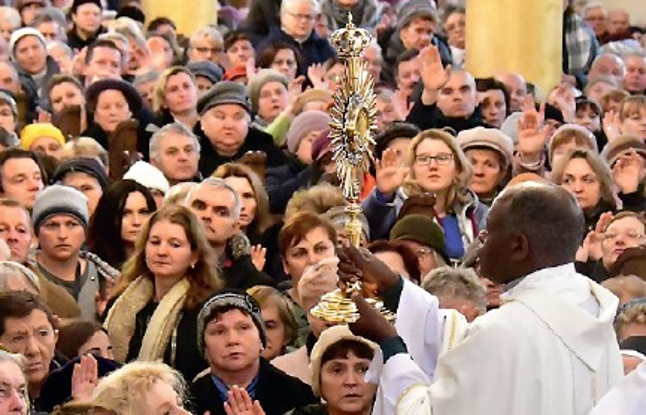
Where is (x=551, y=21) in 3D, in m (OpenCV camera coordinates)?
(1.65, -1.35, 16.87)

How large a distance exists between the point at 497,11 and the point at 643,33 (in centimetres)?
643

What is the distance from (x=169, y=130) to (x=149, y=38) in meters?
5.25

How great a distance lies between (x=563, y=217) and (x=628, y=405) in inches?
25.8

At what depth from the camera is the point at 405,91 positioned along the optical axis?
51.2ft

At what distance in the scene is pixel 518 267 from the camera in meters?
6.72

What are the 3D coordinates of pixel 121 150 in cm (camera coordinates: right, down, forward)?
(-113, -32, 1304)

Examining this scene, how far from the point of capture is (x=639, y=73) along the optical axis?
17.9m

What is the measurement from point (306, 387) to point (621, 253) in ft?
9.08

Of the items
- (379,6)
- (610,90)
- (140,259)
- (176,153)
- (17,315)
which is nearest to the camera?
(17,315)

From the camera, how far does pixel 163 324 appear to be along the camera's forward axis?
30.1ft

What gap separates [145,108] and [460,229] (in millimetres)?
3133

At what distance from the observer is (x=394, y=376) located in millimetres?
6830

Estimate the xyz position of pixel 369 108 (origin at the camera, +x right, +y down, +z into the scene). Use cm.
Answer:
(15, -31, 736)

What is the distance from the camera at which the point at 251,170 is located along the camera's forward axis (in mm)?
11493

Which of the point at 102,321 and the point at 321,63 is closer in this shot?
the point at 102,321

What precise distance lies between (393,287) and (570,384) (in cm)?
63

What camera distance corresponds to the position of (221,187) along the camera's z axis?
412 inches

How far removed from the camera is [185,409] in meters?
7.64

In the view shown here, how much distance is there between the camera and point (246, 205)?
11.3 meters

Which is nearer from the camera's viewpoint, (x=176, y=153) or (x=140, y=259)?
(x=140, y=259)

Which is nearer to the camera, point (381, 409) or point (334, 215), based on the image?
point (381, 409)

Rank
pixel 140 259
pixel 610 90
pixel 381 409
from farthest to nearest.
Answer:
pixel 610 90 > pixel 140 259 > pixel 381 409
